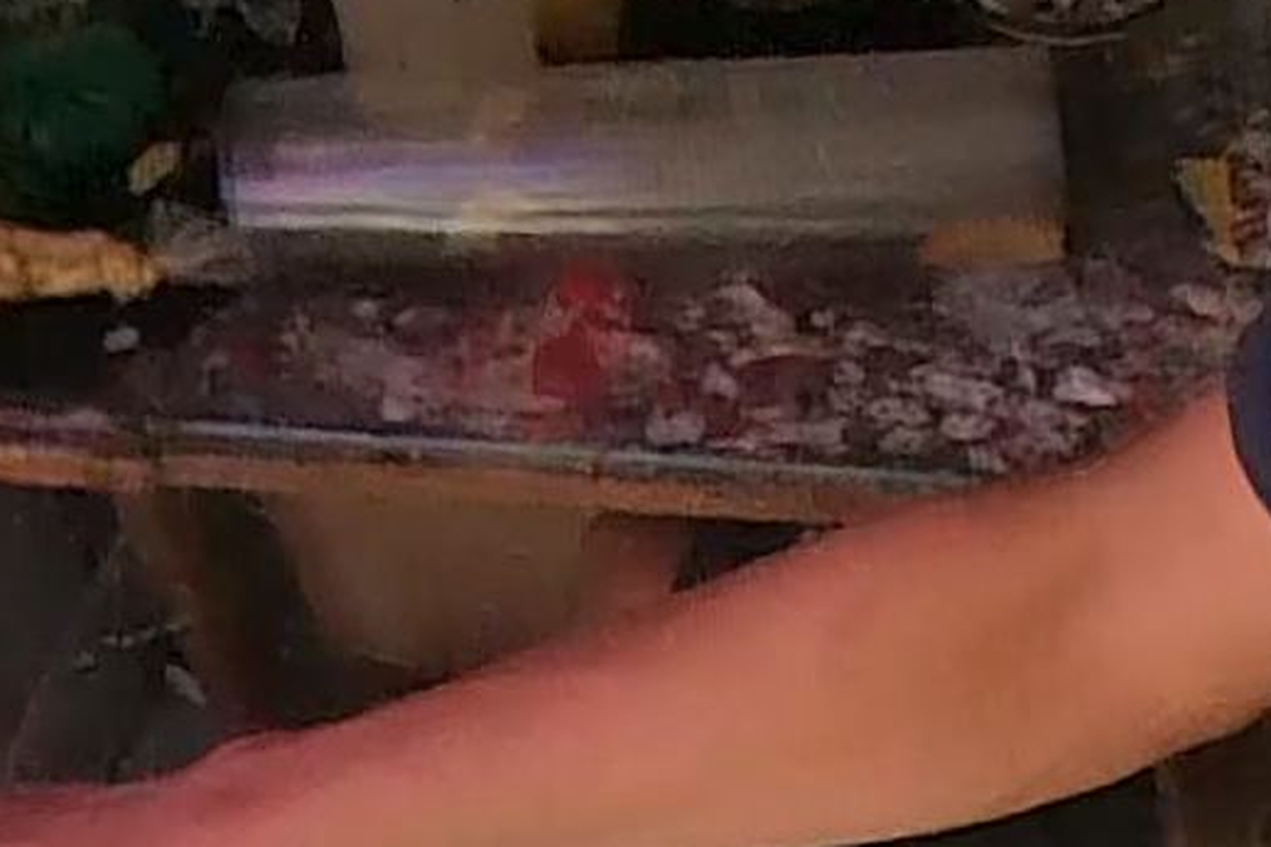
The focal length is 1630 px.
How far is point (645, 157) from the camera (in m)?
0.609
